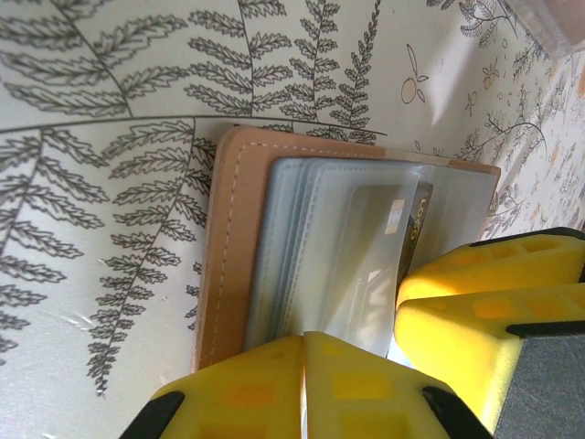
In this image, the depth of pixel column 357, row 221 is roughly 103 mm.
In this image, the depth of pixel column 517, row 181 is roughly 230 mm.
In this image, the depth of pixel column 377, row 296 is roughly 125 mm.
